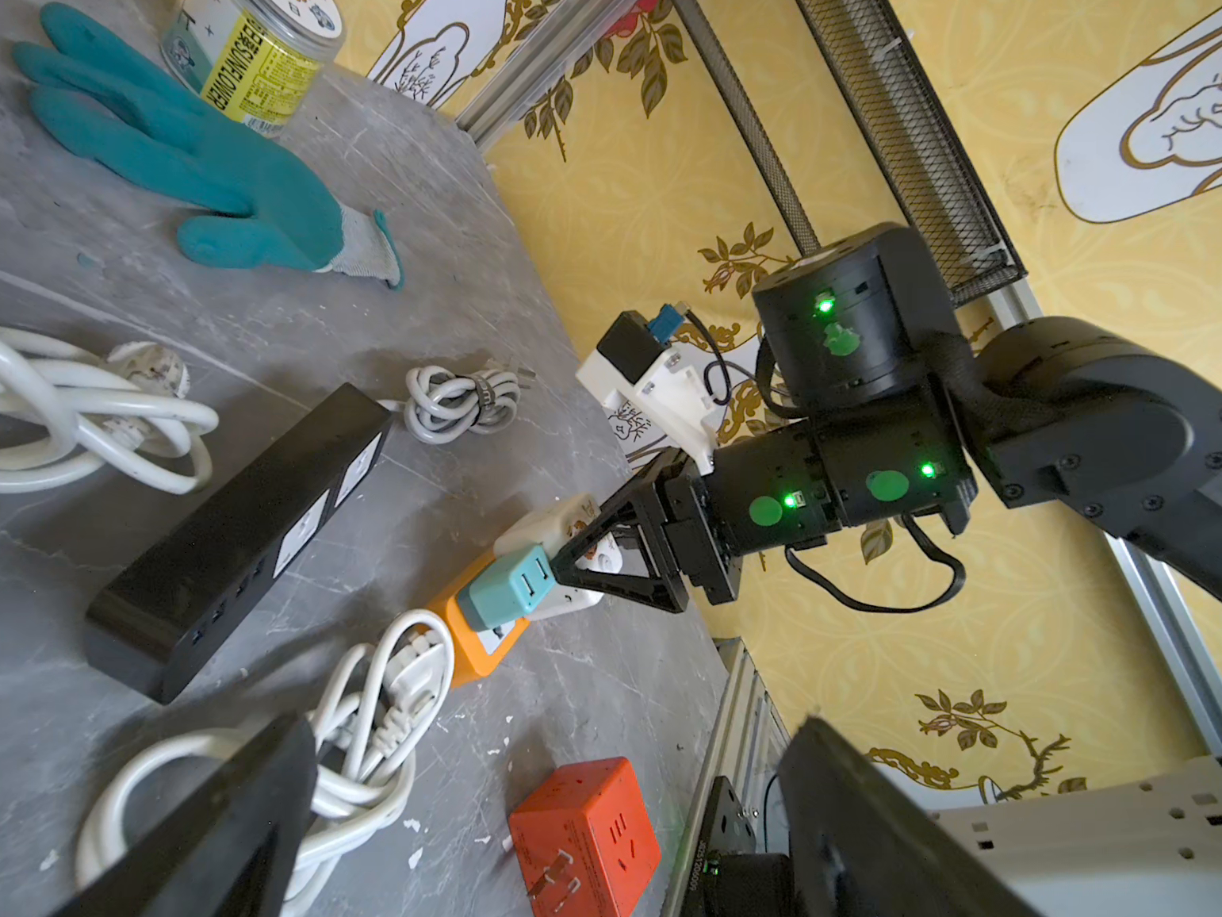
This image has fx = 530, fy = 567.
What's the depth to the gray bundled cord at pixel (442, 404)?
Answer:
Approximately 349 mm.
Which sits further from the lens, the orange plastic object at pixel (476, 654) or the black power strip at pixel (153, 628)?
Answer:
The orange plastic object is the more distant one.
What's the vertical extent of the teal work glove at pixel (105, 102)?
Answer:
Its top is 27 mm up.
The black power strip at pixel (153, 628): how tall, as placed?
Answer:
It's 55 mm tall.
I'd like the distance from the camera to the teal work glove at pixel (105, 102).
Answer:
That's 281 mm.
